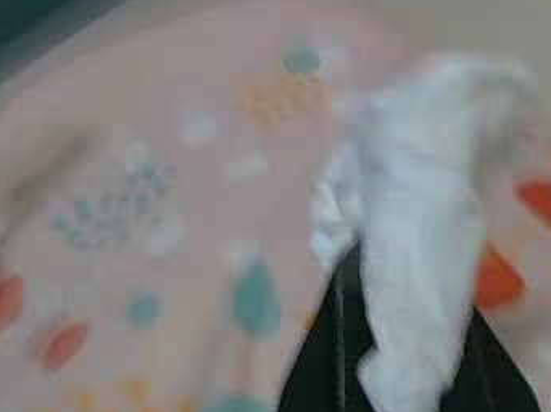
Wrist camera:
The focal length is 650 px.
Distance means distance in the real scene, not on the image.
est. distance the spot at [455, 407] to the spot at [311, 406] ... 0.6 inches
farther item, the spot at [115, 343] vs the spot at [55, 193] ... the spot at [55, 193]
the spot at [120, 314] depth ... 9.6 inches
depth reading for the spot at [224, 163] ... 11.9 inches
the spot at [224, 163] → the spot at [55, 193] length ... 4.0 inches
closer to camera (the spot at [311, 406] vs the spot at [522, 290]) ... the spot at [311, 406]
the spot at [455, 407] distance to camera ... 2.8 inches
